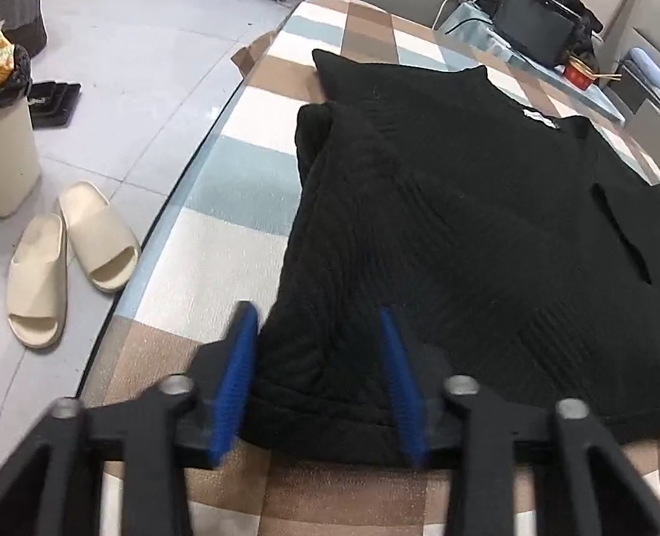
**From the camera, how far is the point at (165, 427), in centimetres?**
6.5 cm

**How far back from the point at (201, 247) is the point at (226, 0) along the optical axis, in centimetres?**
152.4 cm

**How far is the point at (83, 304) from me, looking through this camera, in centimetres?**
67.8 cm

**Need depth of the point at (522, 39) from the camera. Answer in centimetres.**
101.9 cm

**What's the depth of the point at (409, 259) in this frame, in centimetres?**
20.3 cm

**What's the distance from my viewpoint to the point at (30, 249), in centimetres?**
65.4 cm

